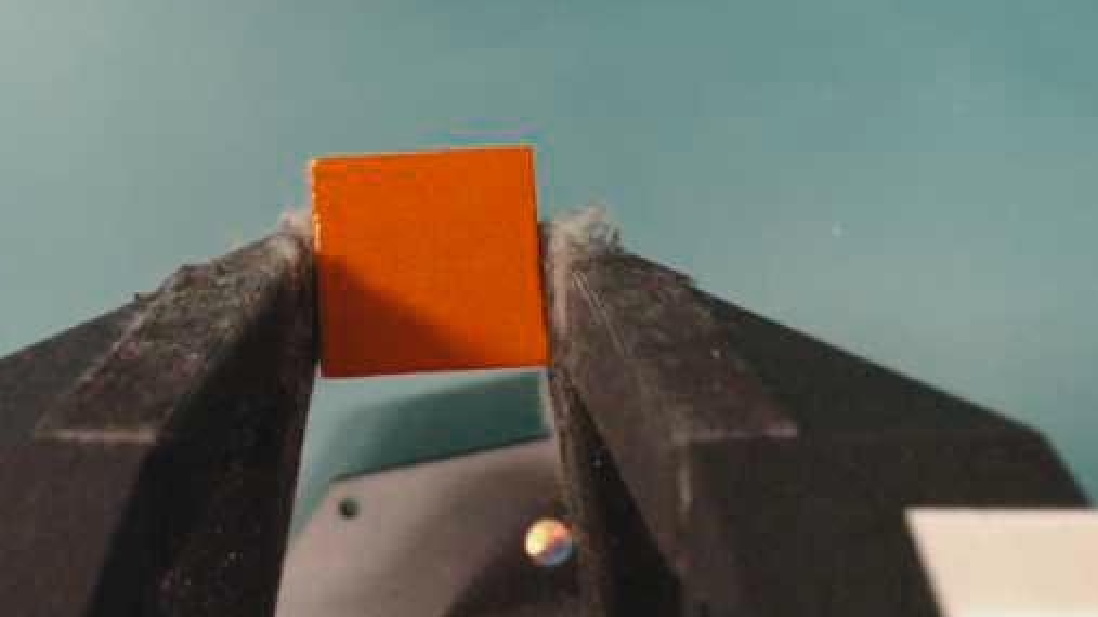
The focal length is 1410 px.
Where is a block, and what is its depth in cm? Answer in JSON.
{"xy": [429, 267], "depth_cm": 15.7}
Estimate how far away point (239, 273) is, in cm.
13.4
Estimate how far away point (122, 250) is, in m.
0.36
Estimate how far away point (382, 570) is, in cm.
33.9
